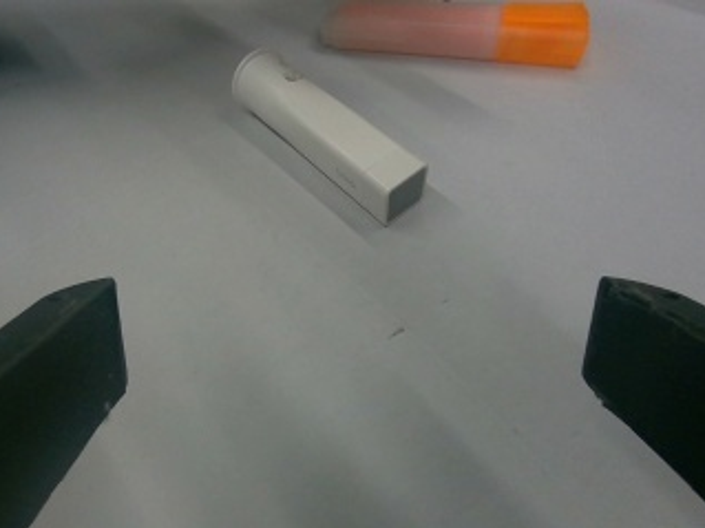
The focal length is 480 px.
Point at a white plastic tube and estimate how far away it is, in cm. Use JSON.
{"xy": [374, 171], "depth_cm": 16.0}
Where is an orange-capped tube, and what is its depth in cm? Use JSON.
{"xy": [533, 34], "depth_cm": 20.0}
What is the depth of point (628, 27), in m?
0.22
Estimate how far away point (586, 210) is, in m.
0.17
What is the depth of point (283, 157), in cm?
19.6
